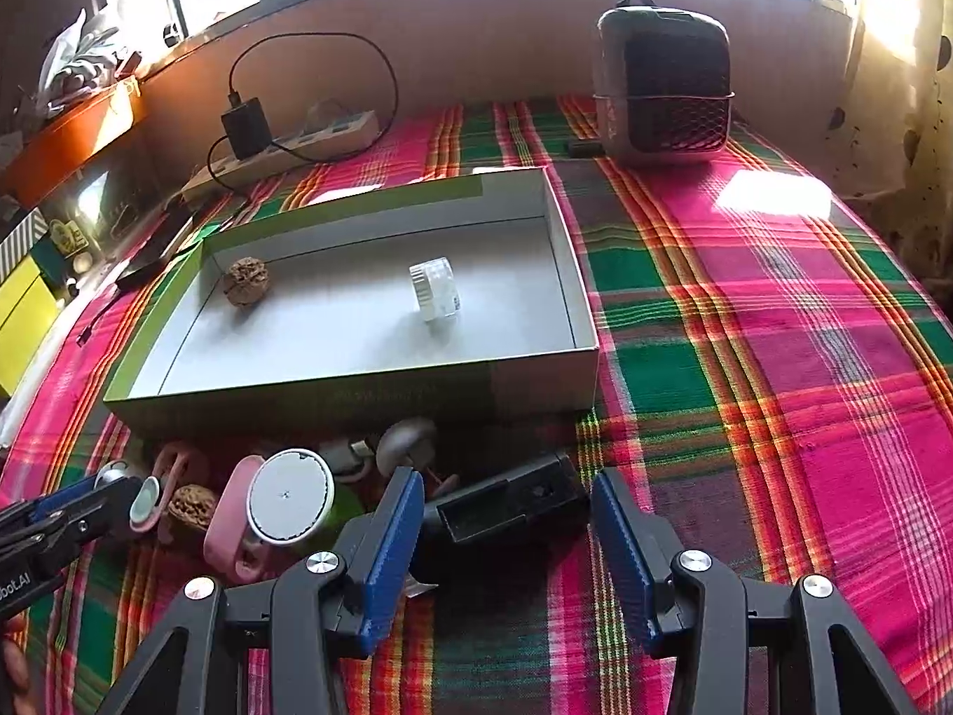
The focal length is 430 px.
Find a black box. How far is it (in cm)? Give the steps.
Position in the image: (506, 502)
Endpoints: (491, 476), (512, 528)
Apparent size = sqrt((512 - 491)^2 + (528 - 476)^2) = 56 px
Physical size ≈ 1.7 cm
Depth = focal length * physical size / apparent size = 430 * 1.7 / 56 = 13.1 cm
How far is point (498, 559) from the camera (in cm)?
13.3
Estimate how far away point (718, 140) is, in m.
0.280
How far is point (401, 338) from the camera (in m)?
0.201
